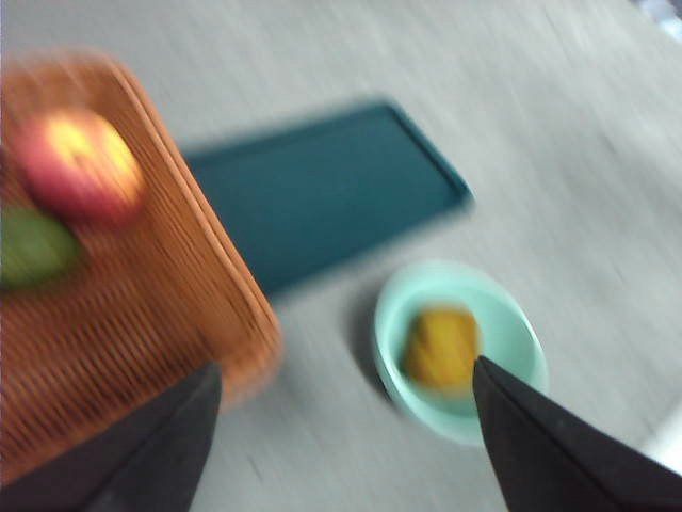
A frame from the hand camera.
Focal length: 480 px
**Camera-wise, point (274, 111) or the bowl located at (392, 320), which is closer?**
the bowl located at (392, 320)

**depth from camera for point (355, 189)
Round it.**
about 0.45 m

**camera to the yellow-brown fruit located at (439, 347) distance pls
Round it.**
about 0.34 m

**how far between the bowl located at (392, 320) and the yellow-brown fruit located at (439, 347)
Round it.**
about 0.04 m

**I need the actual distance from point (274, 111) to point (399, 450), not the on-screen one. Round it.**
about 0.33 m

